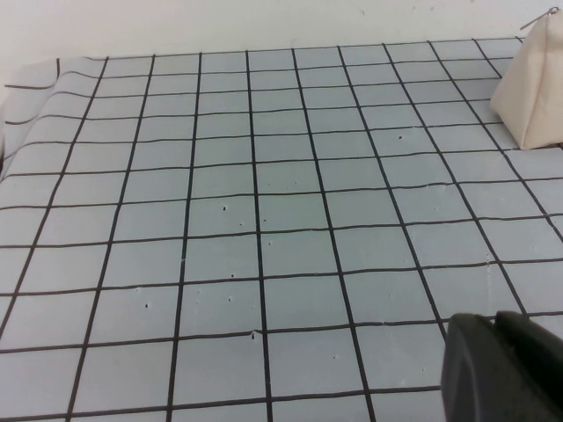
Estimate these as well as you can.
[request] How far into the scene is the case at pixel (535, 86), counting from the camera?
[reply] 51 cm
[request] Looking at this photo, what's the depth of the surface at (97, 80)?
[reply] 66 cm
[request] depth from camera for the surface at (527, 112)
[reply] 52 cm
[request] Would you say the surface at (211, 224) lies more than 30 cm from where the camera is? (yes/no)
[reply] yes
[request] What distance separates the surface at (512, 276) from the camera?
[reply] 40 cm
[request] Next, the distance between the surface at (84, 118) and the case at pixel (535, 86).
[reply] 46 cm
